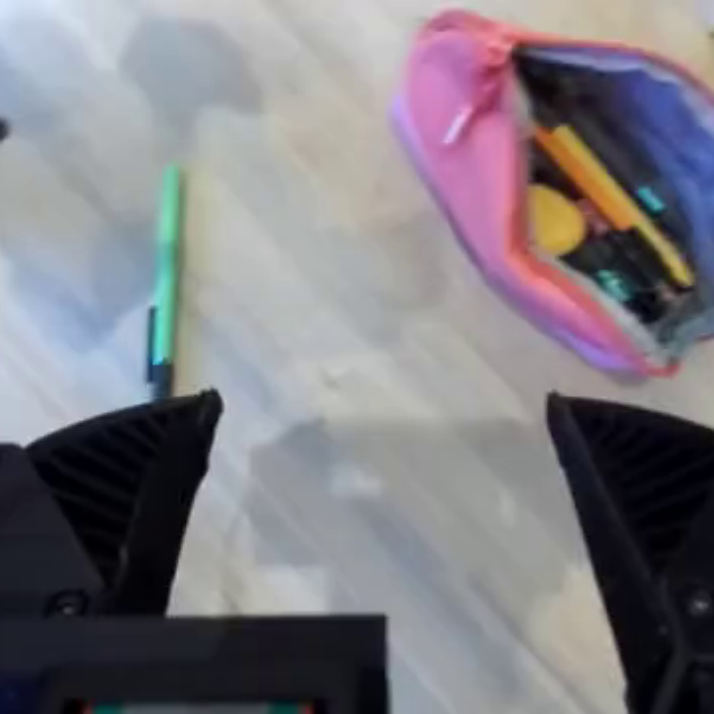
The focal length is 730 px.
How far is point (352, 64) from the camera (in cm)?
42.7
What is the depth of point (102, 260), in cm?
41.7
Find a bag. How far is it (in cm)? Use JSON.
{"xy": [570, 118], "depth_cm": 38.7}
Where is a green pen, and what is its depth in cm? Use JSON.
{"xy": [163, 310], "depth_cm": 40.8}
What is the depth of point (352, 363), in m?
0.416
